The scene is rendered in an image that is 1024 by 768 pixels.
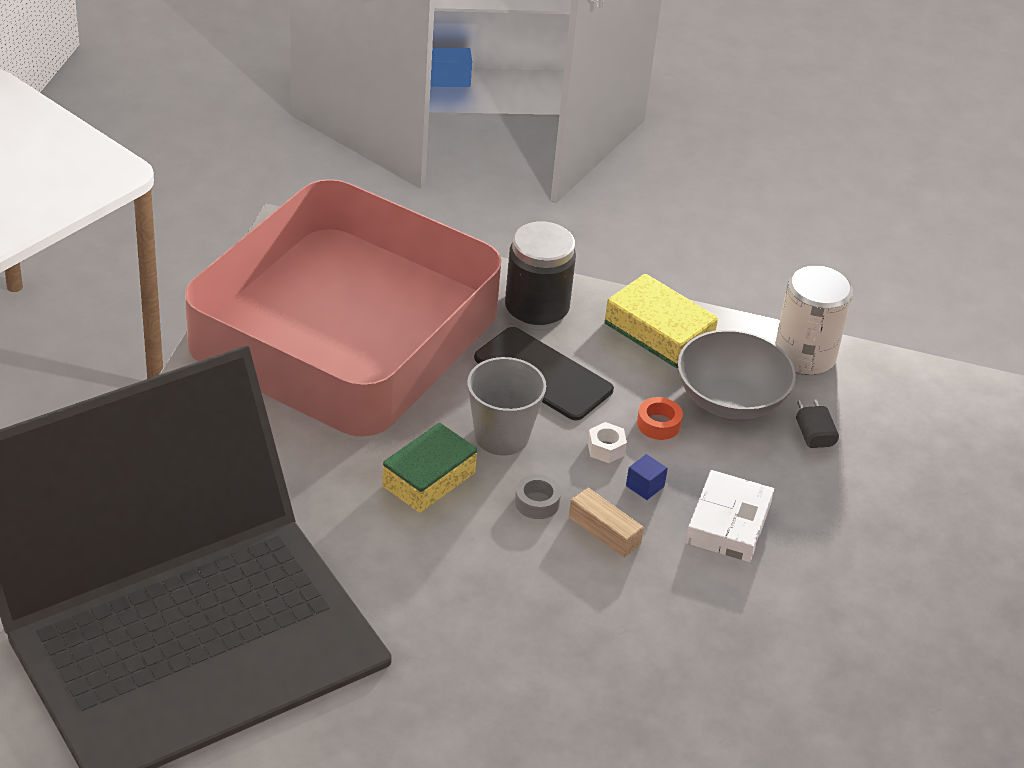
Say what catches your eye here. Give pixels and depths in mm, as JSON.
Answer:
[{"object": "can", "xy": [814, 318], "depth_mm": 2214}, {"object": "charger", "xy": [817, 426], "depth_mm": 2177}]

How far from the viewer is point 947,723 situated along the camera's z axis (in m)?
1.912

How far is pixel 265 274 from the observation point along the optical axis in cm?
233.6

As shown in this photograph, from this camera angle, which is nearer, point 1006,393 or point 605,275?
point 1006,393

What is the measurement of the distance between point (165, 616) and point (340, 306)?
20.23 inches

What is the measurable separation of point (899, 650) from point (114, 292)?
6.432ft

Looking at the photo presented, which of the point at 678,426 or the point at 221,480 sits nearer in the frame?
the point at 221,480

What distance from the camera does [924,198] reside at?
154.38 inches

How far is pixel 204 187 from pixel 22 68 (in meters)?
0.450

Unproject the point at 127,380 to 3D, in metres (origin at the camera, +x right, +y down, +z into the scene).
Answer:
(-0.661, -0.006, 3.367)

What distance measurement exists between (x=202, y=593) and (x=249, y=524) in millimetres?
95

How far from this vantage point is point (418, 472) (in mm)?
2061

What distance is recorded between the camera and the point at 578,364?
2.249 m

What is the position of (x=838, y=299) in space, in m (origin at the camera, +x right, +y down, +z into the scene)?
(0.368, -0.095, 2.208)

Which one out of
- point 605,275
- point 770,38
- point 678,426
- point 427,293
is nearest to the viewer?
point 678,426

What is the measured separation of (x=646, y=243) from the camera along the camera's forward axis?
12.303 ft

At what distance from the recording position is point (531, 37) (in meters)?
4.095

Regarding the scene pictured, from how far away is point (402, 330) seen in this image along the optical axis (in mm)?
2279
